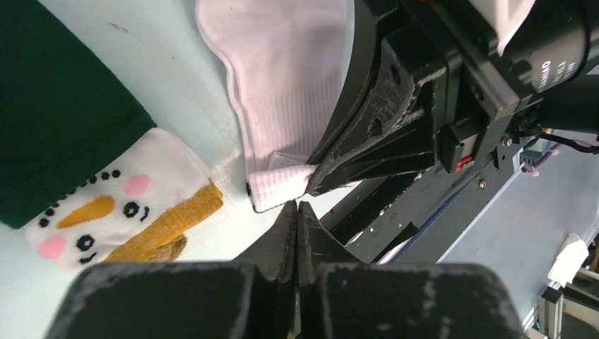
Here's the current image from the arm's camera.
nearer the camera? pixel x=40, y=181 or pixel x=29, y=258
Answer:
When pixel x=40, y=181 and pixel x=29, y=258 are compared by distance to the camera, the closer is pixel x=40, y=181.
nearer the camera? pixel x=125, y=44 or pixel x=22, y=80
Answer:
When pixel x=125, y=44 and pixel x=22, y=80 are compared by distance to the camera, the closer is pixel x=22, y=80.
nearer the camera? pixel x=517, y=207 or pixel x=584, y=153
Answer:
When pixel x=517, y=207 and pixel x=584, y=153 are compared by distance to the camera, the closer is pixel x=517, y=207.
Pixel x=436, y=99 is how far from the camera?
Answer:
The z-distance from the camera to pixel x=436, y=99 is 111 millimeters.
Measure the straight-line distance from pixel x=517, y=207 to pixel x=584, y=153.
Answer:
Taking depth into account, pixel x=517, y=207 and pixel x=584, y=153 are 222 millimeters apart.
